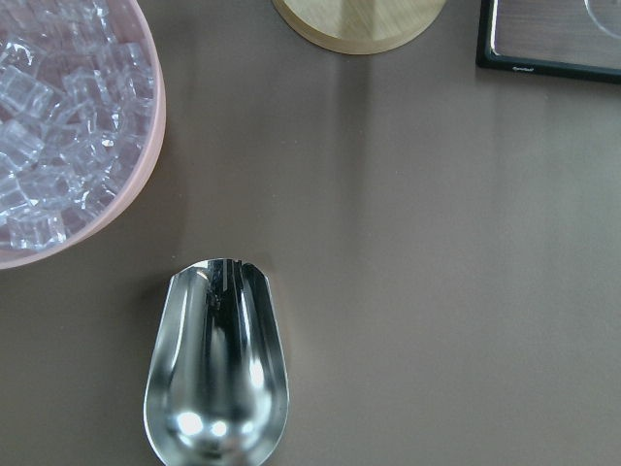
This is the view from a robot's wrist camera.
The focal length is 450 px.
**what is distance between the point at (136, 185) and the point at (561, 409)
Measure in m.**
About 0.343m

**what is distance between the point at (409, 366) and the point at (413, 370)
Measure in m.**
About 0.004m

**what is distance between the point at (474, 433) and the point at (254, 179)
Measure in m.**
About 0.255m

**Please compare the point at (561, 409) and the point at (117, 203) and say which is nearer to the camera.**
The point at (117, 203)

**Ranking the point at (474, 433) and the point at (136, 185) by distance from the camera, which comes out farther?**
The point at (474, 433)

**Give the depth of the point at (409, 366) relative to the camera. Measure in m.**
About 0.340m

